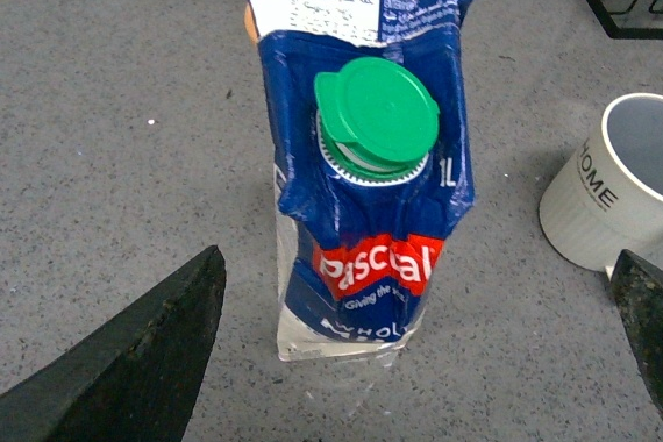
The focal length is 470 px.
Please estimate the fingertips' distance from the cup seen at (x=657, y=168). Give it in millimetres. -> Roughly 275 mm.
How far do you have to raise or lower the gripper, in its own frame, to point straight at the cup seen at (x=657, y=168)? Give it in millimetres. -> Down 79 mm.
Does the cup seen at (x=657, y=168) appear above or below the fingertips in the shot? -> Above.
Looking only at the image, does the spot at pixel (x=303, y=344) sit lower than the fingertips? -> Yes.
